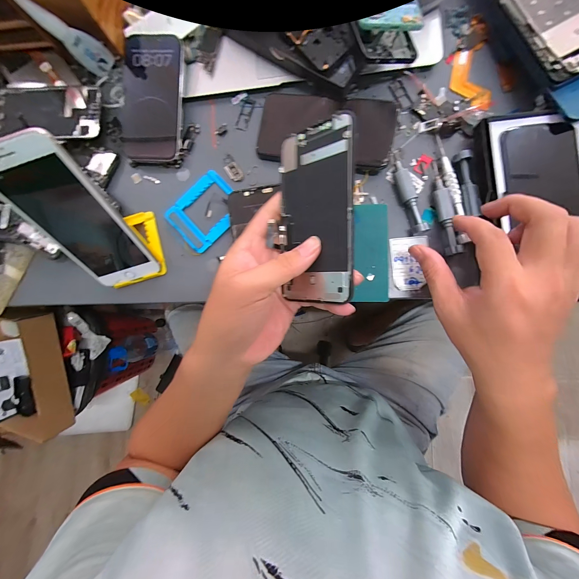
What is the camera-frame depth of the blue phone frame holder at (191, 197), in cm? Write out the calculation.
Opposite edges: (180, 236), (231, 188)
True size parallel to the image plane ~ 8.5 cm
Size in pixels = sqrt((231 - 180)**2 + (236 - 188)**2) = 70 px
Focal length ~ 250 px
Depth = focal length * true size / size in pixels = 250 * 8.5 / 70 = 30.4 cm
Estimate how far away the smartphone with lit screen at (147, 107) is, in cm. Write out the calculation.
Opposite edges: (153, 34), (149, 164)
True size parallel to the image plane ~ 15.7 cm
Size in pixels = sqrt((153 - 149)**2 + (164 - 34)**2) = 130 px
Depth = focal length * true size / size in pixels = 250 * 15.7 / 130 = 30.2 cm
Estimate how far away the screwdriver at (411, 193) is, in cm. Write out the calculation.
Opposite edges: (396, 159), (421, 233)
True size parallel to the image plane ~ 8.7 cm
Size in pixels = sqrt((421 - 396)**2 + (233 - 159)**2) = 78 px
Depth = focal length * true size / size in pixels = 250 * 8.7 / 78 = 27.9 cm
